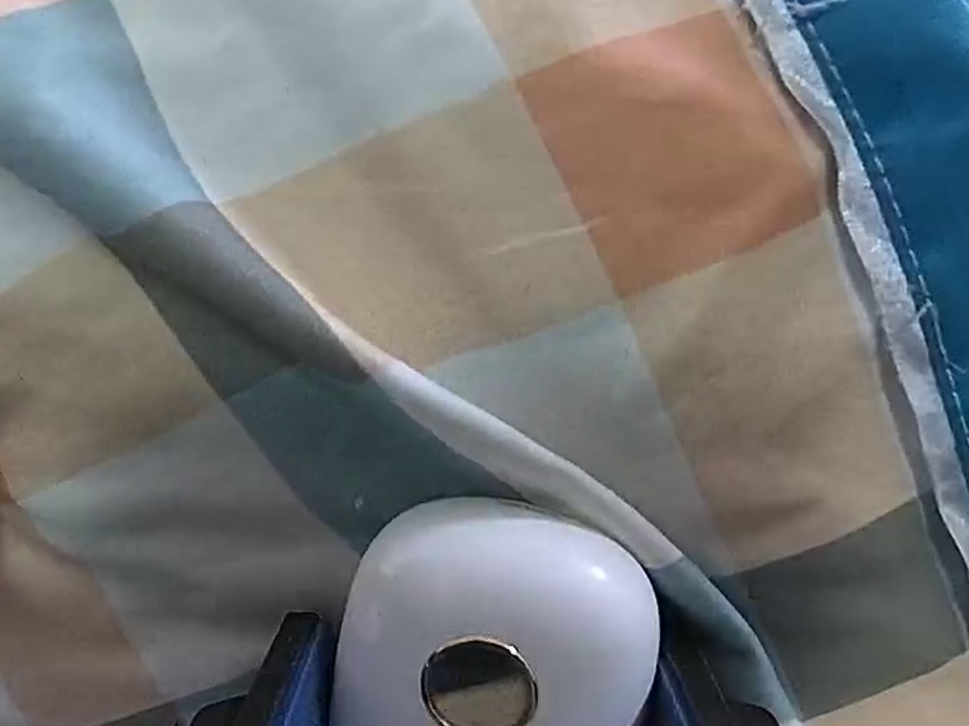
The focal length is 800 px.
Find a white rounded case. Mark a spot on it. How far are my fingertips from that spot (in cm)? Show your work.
Where the fingertips would meet: pixel (486, 649), depth ≈ 12.9 cm
White rounded case: pixel (496, 690), depth ≈ 9.7 cm
Forward = object depth - fingertip depth = 9.7 - 12.9 = -3.2 cm
Right of the fingertips ≈ 0.1 cm
Down from the fingertips ≈ -0.4 cm
Straight-line distance = √(forward² + right² + down²) = √((-3.2)² + 0.1² + (-0.4)²) = 3.2 cm
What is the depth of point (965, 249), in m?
0.086
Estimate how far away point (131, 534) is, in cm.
10.9
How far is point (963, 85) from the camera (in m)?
0.080
